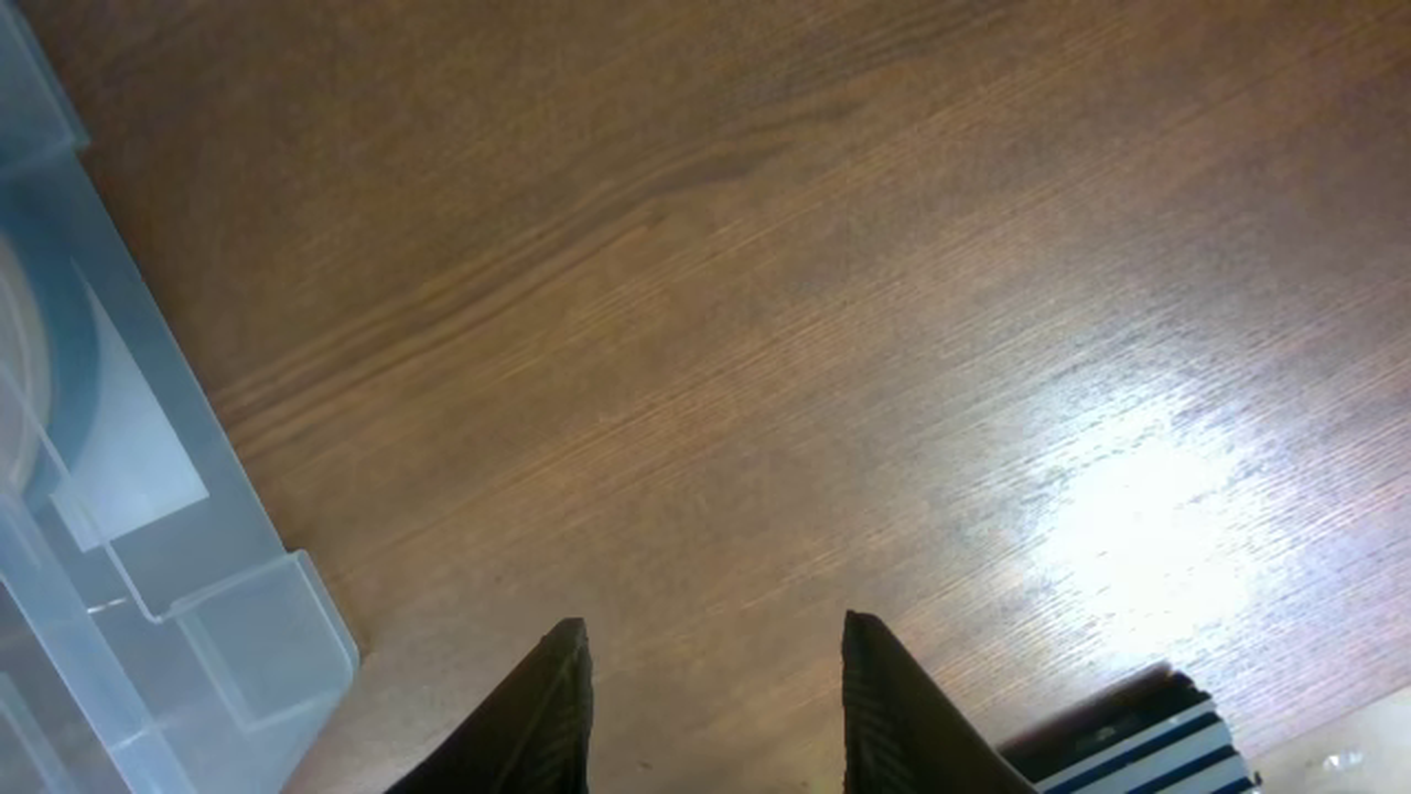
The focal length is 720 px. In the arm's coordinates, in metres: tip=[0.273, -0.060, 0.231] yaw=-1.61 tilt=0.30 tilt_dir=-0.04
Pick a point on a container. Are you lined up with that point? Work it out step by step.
Container: at (179, 651)
Going straight down, the gripper lands at: (702, 402)
Error right in the image: about -0.258 m
Error up in the image: about -0.126 m
Image right, in the arm's axes = (cos(yaw), sin(yaw)) = (cos(-1.61), sin(-1.61)) = (-0.039, -0.999)
Image up, in the arm's axes = (-sin(yaw), cos(yaw)) = (0.999, -0.039)
Move = error right * image right + error up * image up = -0.258 * (-0.039, -0.999) + (-0.126) * (0.999, -0.039) = (-0.116, 0.263) m
New position = tip + move = (0.273, -0.060) + (-0.116, 0.263) = (0.157, 0.203) m
Distance to move = sqrt((-0.116)^2 + 0.263^2) = 0.287 m
Lined up (within 0.02 m)? 0.287 >= 0.02, so no
